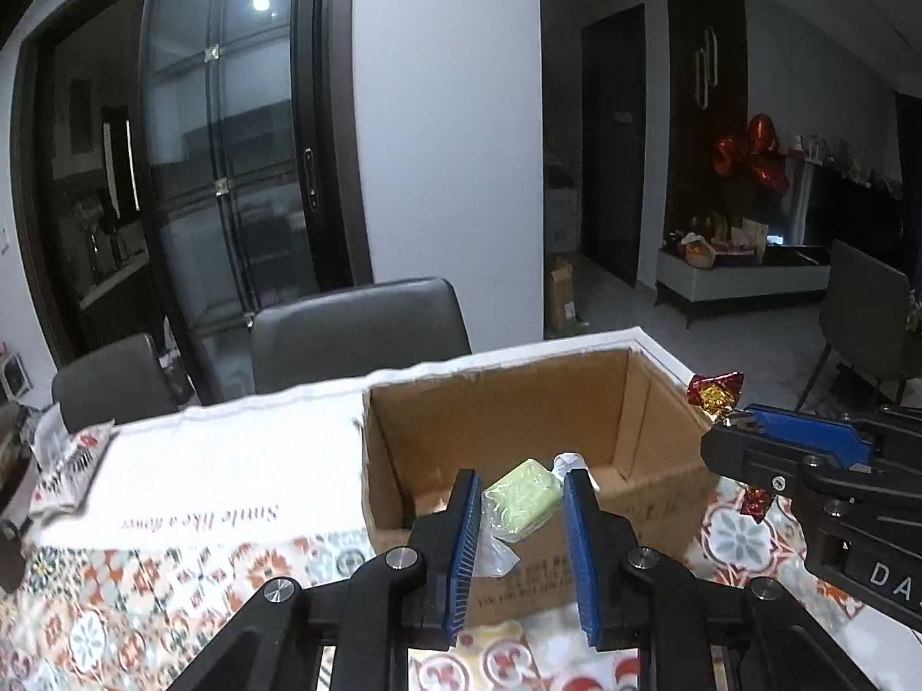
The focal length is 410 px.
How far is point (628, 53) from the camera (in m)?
2.120
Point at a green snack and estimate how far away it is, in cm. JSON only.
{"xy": [527, 494], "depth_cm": 12.8}
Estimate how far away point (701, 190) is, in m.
2.246
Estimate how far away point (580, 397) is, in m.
0.369
